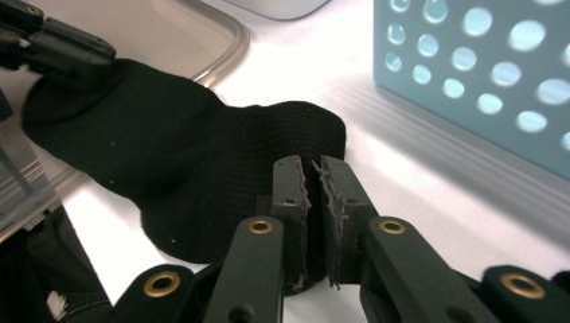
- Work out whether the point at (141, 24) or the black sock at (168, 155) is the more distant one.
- The point at (141, 24).
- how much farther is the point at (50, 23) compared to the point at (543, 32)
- Approx. 8.9cm.
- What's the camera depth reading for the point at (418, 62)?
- Approx. 12.7cm.
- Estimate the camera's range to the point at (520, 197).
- Approx. 11.5cm.
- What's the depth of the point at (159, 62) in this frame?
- Approx. 21.4cm.
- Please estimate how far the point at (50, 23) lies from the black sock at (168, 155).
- Approx. 12.1cm.
